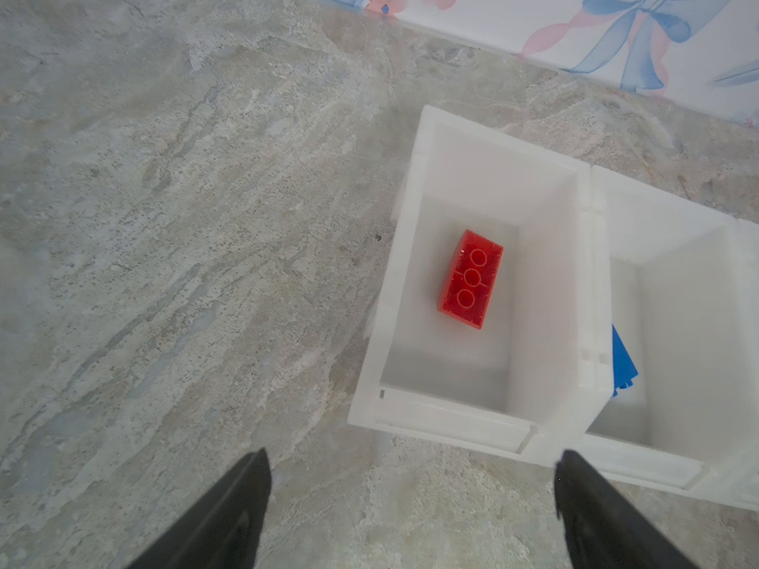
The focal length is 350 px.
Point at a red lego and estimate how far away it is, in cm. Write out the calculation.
Location: (466, 294)
Endpoints: (458, 319), (483, 237)
Size in the image = sqrt((483 - 458)**2 + (319 - 237)**2) = 86 px
Physical size ~ 6.4 cm
Depth = focal length * physical size / size in the image = 350 * 6.4 / 86 = 26.0 cm
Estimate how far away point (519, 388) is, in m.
0.24
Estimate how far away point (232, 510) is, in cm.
7.5
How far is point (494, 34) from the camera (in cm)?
38.8
